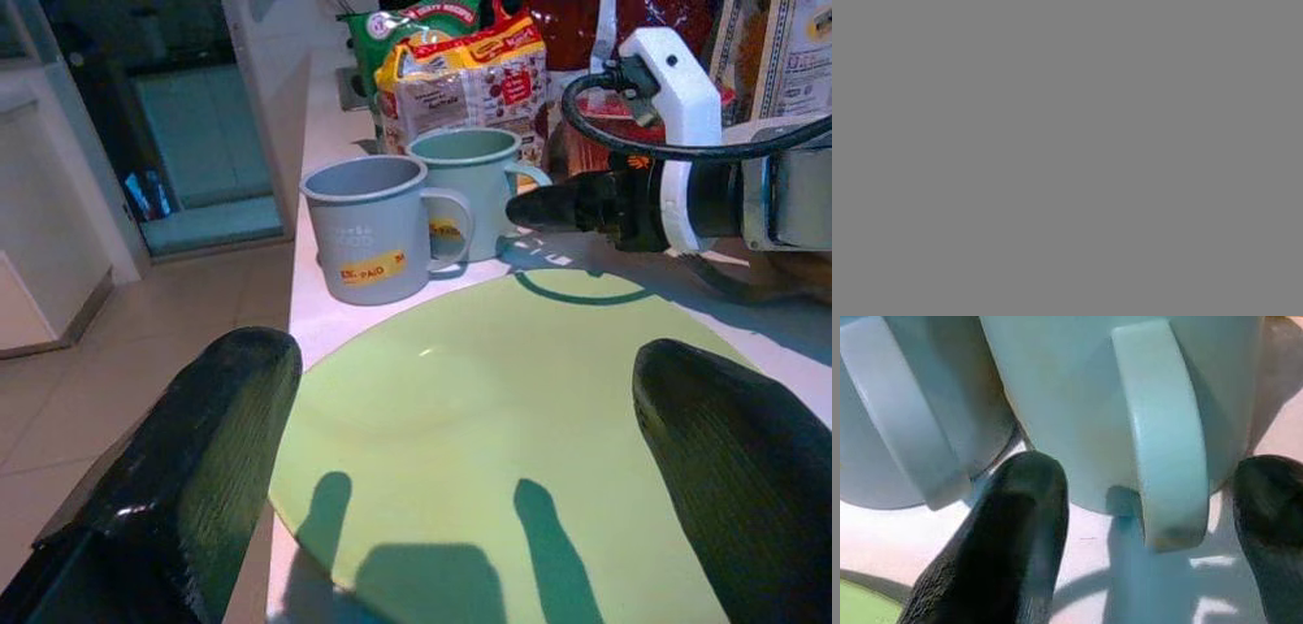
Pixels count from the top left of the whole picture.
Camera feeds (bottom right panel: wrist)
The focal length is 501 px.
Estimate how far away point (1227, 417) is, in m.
0.130
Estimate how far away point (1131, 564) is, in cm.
13.8
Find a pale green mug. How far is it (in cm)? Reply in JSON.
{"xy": [1112, 330], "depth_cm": 9.8}
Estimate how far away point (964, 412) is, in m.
0.151
